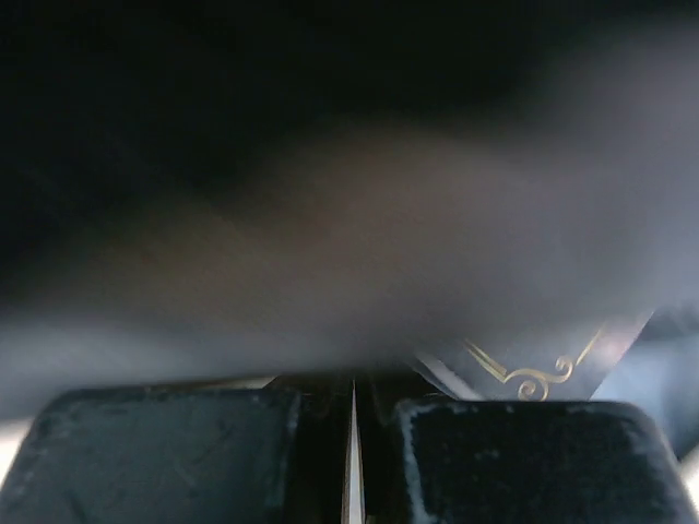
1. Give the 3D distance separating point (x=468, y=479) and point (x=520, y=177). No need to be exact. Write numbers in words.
Thirteen centimetres
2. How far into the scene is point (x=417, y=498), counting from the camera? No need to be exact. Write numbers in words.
Three centimetres
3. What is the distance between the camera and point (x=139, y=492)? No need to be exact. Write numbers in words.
Three centimetres
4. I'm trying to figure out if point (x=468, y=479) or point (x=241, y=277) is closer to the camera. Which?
Point (x=468, y=479)
